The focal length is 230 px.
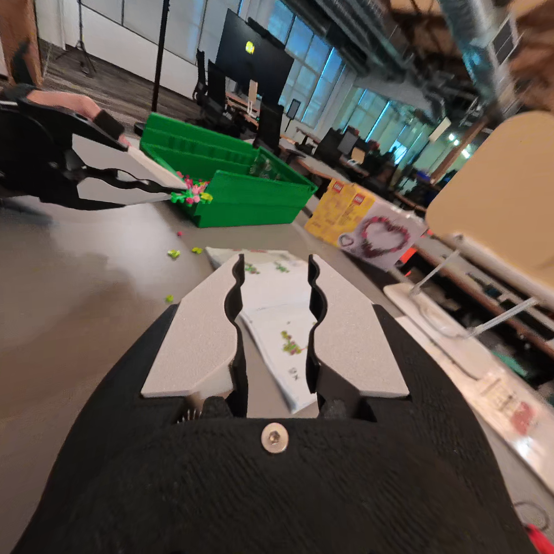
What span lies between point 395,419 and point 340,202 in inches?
20.76

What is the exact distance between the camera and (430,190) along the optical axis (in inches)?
188.69

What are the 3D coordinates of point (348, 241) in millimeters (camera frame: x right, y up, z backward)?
(177, 87, -575)

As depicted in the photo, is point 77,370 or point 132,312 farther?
point 132,312

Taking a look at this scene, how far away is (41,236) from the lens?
0.808 ft

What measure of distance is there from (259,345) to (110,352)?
0.137 m

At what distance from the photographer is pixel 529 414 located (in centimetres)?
39.5

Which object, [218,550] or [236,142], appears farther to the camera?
[236,142]

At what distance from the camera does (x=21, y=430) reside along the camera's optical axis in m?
0.140

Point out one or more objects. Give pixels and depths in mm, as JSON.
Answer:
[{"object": "green bin", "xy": [239, 198], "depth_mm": 389}, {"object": "open instruction booklet", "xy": [269, 299], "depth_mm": 316}]

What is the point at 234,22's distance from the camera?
437.6 centimetres

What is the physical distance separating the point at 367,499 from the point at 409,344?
48 mm

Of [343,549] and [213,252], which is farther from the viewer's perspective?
[213,252]

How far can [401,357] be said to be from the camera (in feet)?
0.236

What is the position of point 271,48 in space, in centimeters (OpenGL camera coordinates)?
(-10.6, 479.0, -486.3)

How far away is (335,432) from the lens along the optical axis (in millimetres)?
51

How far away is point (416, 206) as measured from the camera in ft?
12.822

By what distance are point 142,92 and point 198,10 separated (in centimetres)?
243.2
